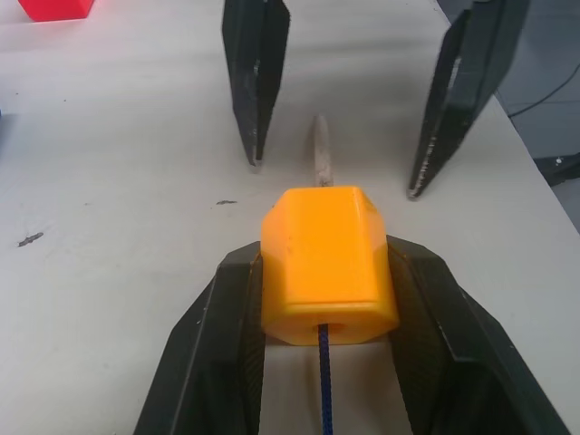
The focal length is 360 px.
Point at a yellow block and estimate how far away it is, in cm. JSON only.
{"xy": [327, 275], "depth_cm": 7.4}
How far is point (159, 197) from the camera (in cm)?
11.7
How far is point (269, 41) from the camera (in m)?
0.106
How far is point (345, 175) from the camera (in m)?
0.117
